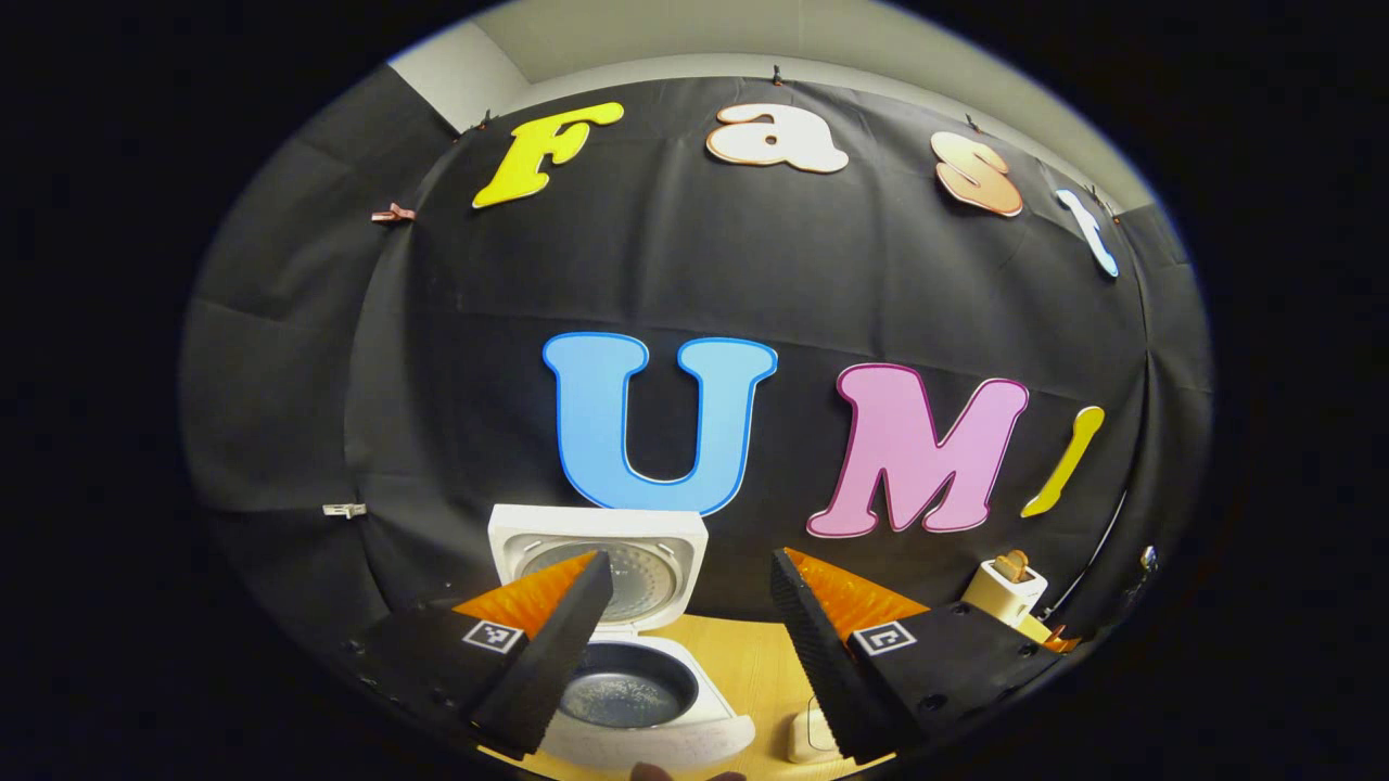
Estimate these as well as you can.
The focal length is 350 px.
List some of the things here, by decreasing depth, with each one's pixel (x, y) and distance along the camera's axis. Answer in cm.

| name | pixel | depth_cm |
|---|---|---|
| blue letter U | [593, 371] | 47.8 |
| pink letter M | [893, 438] | 42.4 |

